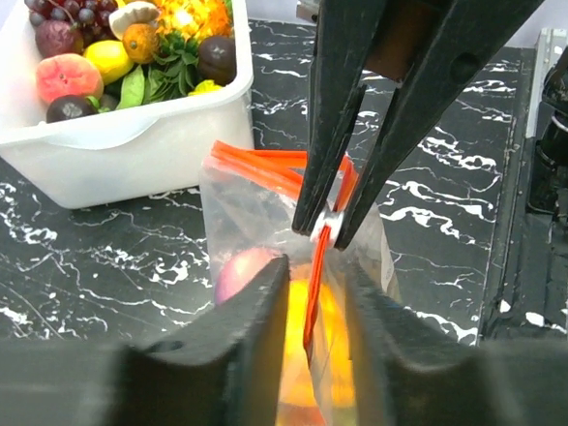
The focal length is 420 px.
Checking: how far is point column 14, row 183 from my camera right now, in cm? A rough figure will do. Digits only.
62

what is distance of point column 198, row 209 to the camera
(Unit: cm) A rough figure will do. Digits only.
53

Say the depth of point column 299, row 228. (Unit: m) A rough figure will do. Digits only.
0.16

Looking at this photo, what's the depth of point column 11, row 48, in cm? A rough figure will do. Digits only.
56

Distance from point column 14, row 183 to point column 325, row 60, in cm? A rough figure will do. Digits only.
62

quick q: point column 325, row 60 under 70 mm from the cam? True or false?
false

